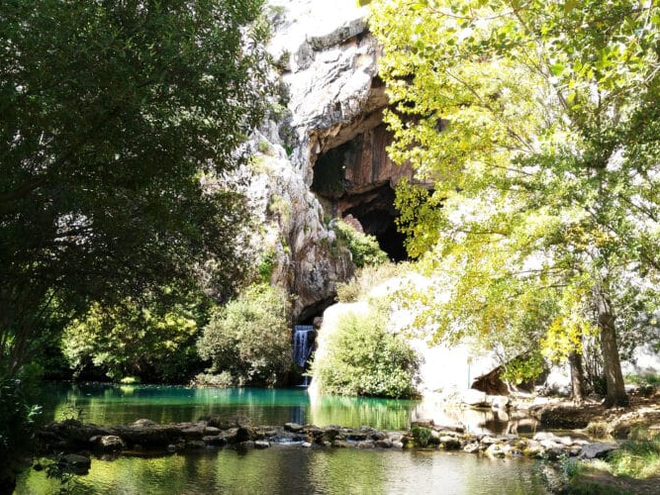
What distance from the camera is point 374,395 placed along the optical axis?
23.0 meters

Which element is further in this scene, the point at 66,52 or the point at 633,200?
the point at 633,200

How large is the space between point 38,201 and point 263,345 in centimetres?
2231

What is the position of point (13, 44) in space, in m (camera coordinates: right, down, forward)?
(-2.75, -1.76, 4.72)

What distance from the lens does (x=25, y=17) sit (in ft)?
14.8

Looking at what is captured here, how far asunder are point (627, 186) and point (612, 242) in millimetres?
870

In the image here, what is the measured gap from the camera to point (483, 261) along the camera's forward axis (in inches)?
431

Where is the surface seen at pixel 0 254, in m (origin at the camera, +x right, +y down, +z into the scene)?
(-3.16, 0.07, 5.21)

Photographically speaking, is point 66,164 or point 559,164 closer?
point 66,164

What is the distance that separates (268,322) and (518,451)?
18.4 metres

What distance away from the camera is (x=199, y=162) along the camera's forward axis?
6903 millimetres

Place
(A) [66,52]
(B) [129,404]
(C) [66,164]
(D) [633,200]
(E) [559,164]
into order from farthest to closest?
(B) [129,404], (D) [633,200], (E) [559,164], (C) [66,164], (A) [66,52]

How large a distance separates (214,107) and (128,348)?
5.40 m

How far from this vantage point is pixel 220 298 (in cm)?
2931

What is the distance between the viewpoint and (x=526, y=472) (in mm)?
8419

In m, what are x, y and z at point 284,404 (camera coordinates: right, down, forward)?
(-1.50, 5.16, 17.97)

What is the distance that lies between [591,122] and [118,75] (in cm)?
691

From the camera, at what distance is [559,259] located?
32.9ft

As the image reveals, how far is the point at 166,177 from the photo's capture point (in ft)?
20.7

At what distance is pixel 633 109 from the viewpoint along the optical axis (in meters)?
7.34

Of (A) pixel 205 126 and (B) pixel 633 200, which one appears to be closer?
(A) pixel 205 126

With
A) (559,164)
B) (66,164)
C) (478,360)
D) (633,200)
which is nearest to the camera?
(66,164)

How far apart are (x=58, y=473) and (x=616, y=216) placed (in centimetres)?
768
